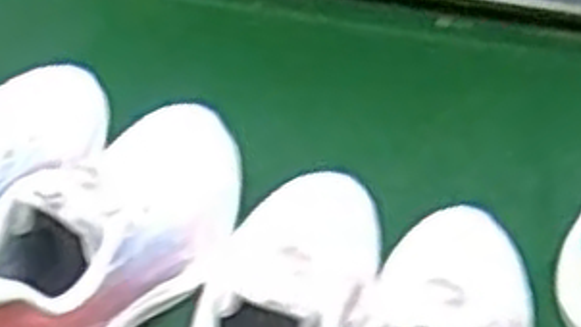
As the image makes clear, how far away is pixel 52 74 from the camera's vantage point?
0.787 metres

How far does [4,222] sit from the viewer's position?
64.9cm

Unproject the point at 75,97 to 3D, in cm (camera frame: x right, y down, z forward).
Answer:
(-14.0, -4.3, 77.7)

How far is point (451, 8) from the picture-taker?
0.991 meters

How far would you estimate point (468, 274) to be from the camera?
0.744 m

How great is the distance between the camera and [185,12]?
0.967 meters

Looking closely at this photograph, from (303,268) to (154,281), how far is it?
0.113 metres

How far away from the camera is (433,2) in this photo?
3.238 ft

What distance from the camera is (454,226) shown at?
750 millimetres

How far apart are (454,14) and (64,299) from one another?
1.584 feet

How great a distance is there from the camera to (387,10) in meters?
0.970

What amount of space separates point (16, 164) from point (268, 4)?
32.8 centimetres

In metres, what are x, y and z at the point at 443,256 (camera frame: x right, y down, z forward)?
(0.093, 0.057, 0.749)

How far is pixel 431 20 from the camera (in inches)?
38.73

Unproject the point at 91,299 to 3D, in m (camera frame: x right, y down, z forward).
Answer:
(-0.107, 0.073, 0.639)
